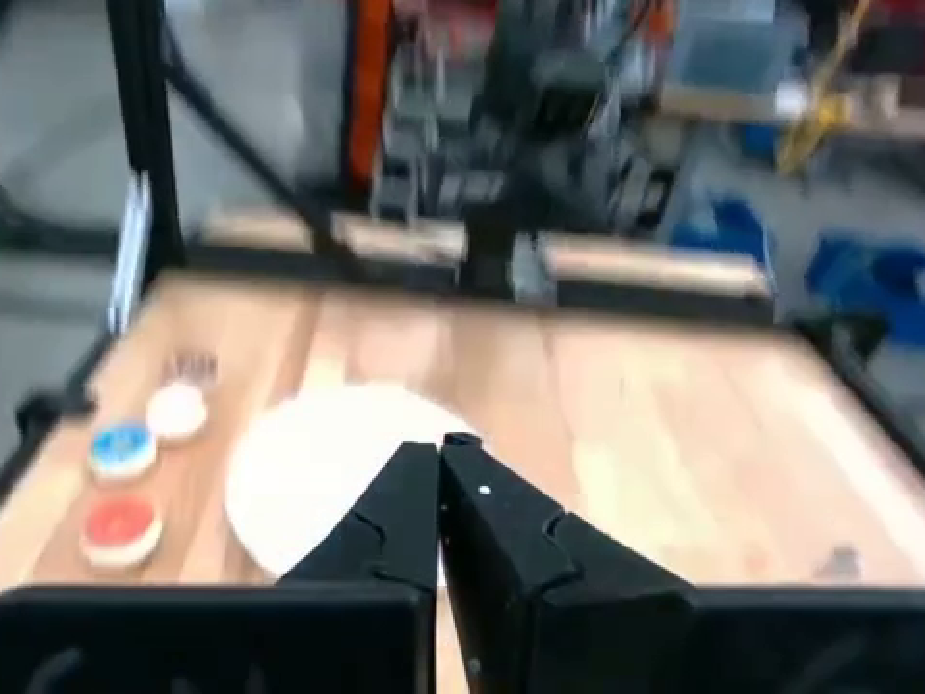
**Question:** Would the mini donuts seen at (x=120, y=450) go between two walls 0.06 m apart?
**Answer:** yes

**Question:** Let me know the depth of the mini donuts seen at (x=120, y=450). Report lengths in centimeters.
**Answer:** The mini donuts seen at (x=120, y=450) sits about 45.4 cm away.

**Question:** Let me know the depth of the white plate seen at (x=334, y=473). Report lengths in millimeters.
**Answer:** Roughly 459 mm.

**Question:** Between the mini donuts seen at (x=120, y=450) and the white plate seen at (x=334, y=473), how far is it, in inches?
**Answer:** Somewhere around 6.2 in.

